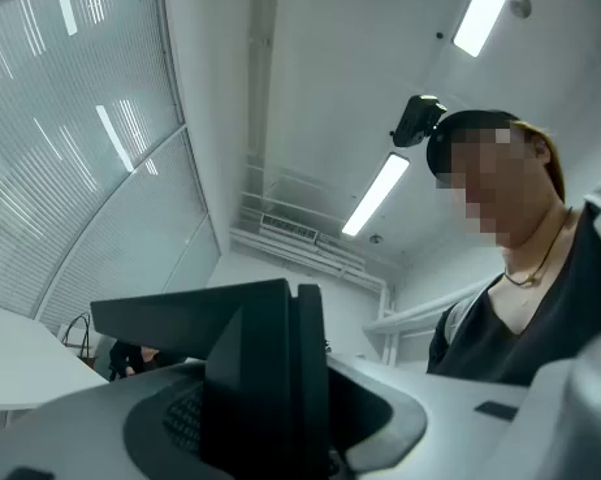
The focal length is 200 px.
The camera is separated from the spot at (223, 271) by 3.046 m.
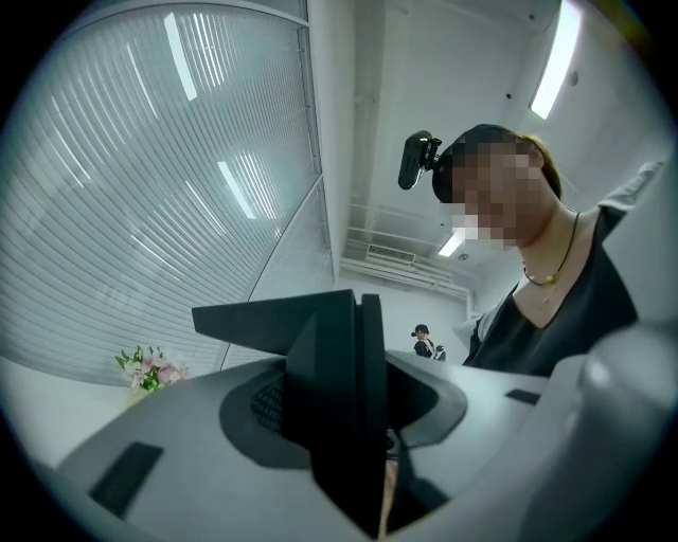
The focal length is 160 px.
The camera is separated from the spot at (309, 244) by 1.416 m.
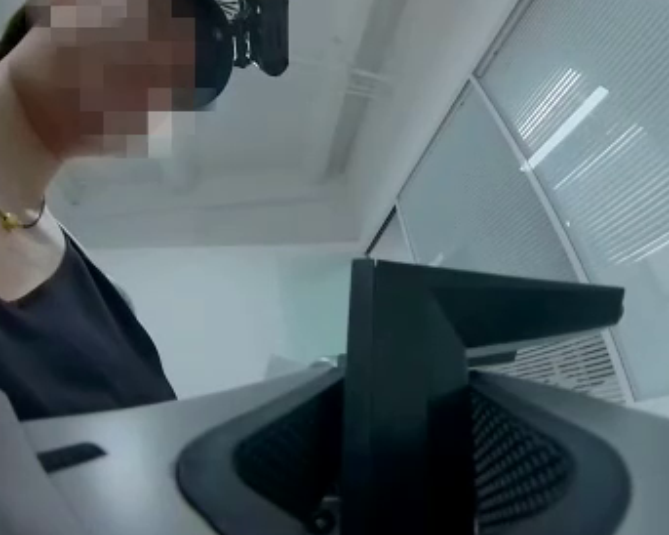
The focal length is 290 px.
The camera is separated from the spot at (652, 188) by 0.506 m.
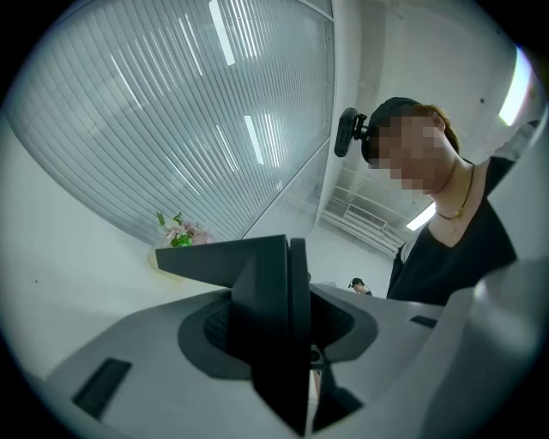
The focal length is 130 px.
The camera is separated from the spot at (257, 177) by 0.671 m.
